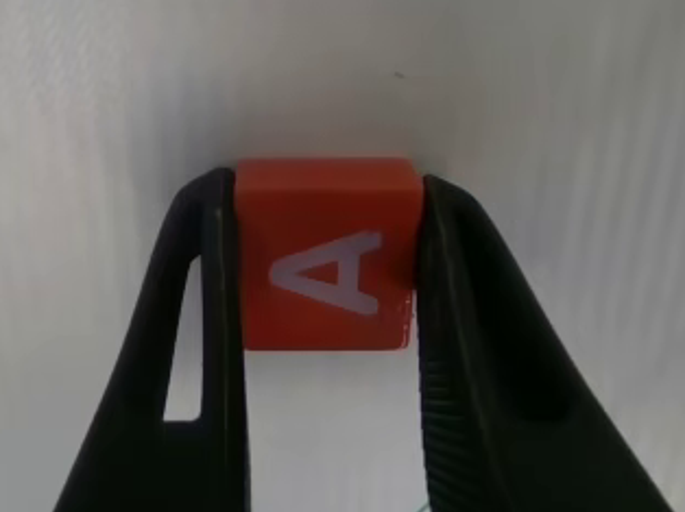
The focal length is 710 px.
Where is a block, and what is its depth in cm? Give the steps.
Location: (328, 251)
Opposite edges: (328, 160), (328, 349)
Size in pixels = 349 - 160 = 189 px
Real size ≈ 3.2 cm
Depth = focal length · real size / size in pixels = 710 · 3.2 / 189 = 12.0 cm
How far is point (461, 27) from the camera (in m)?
0.112
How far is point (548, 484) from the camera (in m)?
0.071
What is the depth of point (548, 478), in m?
0.072
